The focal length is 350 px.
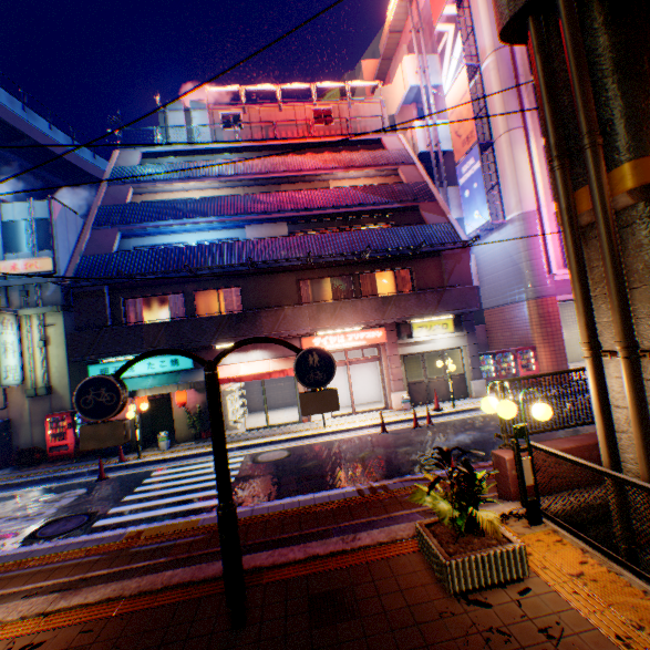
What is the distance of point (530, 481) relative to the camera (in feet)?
18.1

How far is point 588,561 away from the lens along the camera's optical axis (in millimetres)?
4440

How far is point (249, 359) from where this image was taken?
1642cm

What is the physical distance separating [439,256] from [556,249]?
6.21 metres

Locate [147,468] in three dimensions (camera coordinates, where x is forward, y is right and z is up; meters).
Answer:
(13.38, -6.62, -5.40)

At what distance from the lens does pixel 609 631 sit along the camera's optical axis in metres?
3.43

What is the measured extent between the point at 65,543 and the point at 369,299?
12696 mm

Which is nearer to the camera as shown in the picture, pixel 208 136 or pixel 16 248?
pixel 16 248

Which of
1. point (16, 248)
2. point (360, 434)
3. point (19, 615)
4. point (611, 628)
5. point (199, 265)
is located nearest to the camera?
point (611, 628)

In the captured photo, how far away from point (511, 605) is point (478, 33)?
25.9 m

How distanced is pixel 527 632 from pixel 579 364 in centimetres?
2549

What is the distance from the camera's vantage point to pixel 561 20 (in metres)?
4.61

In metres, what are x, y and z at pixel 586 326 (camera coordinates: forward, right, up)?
(4.82, 3.62, -0.02)

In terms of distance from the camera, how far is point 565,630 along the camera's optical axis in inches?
139

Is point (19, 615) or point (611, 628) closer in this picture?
point (611, 628)

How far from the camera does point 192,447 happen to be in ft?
48.7

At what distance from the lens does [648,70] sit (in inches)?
164

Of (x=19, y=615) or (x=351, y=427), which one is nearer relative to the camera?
(x=19, y=615)

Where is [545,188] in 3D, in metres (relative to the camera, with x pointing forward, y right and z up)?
(18.35, 11.56, 7.12)

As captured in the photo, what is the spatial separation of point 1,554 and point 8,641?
4.06 meters

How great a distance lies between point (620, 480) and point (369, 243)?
13.9 metres

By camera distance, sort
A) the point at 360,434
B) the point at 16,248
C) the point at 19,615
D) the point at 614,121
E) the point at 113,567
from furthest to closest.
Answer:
the point at 16,248 → the point at 360,434 → the point at 113,567 → the point at 19,615 → the point at 614,121

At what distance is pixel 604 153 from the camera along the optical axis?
450 cm
